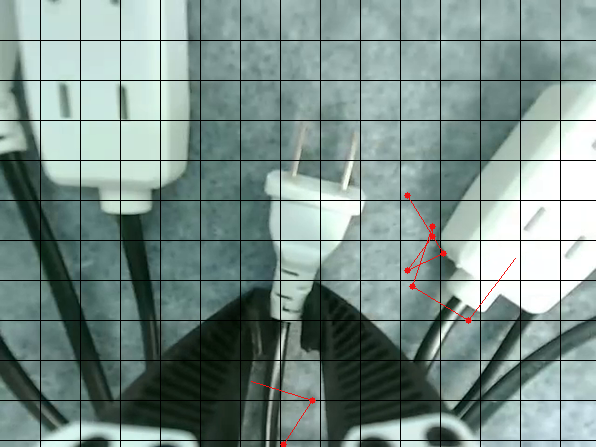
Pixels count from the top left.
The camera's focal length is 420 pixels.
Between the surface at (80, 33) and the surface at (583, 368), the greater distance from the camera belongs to the surface at (583, 368).
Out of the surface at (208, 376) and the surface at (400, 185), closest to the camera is the surface at (208, 376).
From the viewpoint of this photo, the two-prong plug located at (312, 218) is 4 inches away.
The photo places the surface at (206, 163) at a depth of 5 inches.
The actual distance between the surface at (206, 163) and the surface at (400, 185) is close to 2 inches.
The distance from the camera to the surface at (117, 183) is 4 inches.
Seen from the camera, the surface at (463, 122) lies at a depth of 4 inches.
